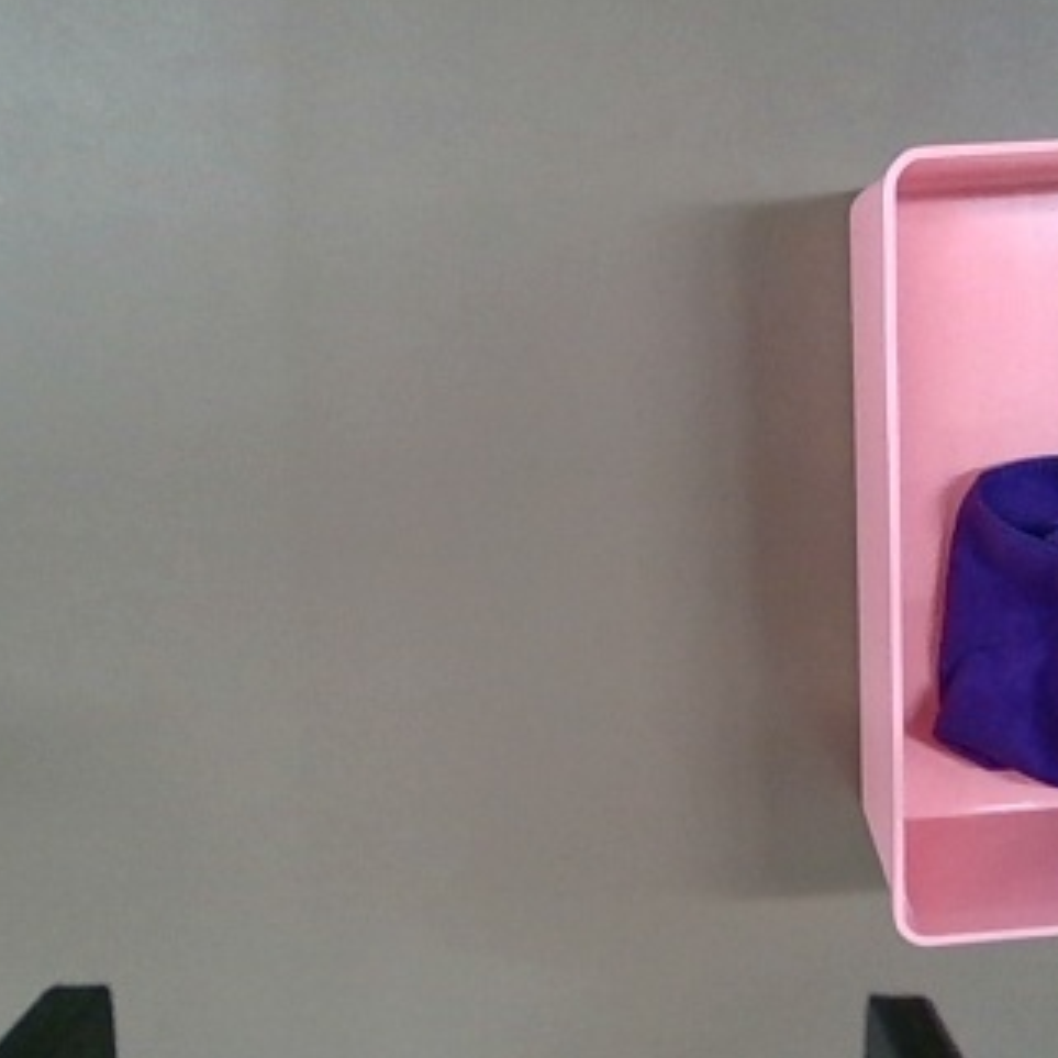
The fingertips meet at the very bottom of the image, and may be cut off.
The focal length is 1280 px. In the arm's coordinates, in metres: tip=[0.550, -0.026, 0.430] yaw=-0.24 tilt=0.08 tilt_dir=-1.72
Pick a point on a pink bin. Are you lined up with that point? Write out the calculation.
Pink bin: at (878, 558)
Spot straight below the gripper: (547, 502)
Gap right in the picture ~ 0.142 m
Gap up in the picture ~ -0.019 m
Picture right, in the arm's axes = (cos(yaw), sin(yaw)) = (cos(-0.24), sin(-0.24)) = (0.971, -0.238)
Picture up, in the arm's axes = (-sin(yaw), cos(yaw)) = (0.238, 0.971)
Move = gap right * picture right + gap up * picture up = 0.142 * (0.971, -0.238) + (-0.019) * (0.238, 0.971) = (0.133, -0.052) m
Goal = tip + move = (0.550, -0.026) + (0.133, -0.052) = (0.683, -0.078) m
Distance to move = sqrt(0.133**2 + (-0.052)**2) = 0.143 m
Lined up (within 0.02 m)? 0.143 >= 0.02, so no
